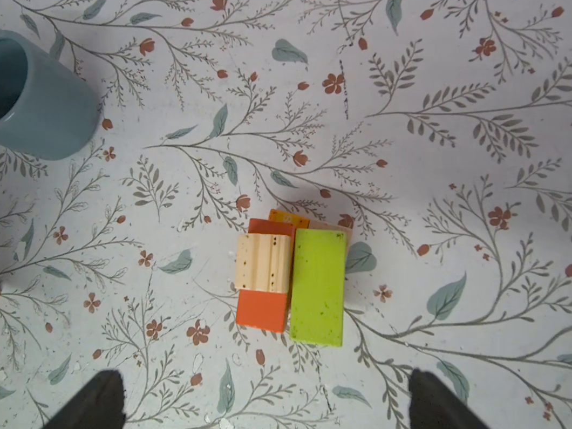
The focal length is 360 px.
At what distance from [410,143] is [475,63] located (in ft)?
0.231

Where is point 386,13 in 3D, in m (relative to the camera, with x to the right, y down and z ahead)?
(0.078, -0.146, 0.276)

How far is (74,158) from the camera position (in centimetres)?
30.7

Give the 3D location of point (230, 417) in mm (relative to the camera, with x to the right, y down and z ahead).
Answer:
(-39, 129, 255)

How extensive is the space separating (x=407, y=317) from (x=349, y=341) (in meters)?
0.040

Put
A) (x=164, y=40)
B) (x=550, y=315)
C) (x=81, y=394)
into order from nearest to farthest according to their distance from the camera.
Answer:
(x=81, y=394), (x=550, y=315), (x=164, y=40)

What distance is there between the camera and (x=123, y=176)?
0.972 ft

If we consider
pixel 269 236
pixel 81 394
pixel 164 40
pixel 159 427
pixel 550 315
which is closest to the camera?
pixel 81 394

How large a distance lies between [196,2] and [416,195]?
242mm

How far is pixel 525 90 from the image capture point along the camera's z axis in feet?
0.821

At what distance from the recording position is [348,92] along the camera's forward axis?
0.272 m

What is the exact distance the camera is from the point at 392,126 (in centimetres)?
26.3

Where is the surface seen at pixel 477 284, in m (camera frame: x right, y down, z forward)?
(0.121, 0.040, 0.240)

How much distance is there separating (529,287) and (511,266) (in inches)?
0.59

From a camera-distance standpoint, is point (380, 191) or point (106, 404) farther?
point (380, 191)

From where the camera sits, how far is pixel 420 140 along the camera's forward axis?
0.847 feet

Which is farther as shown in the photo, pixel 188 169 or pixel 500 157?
pixel 188 169

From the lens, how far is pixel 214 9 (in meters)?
0.303

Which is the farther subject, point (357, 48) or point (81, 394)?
point (357, 48)

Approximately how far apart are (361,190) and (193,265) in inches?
5.32

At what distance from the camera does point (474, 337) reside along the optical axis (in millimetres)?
237

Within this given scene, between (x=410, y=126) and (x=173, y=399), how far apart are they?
249mm

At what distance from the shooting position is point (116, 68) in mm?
313
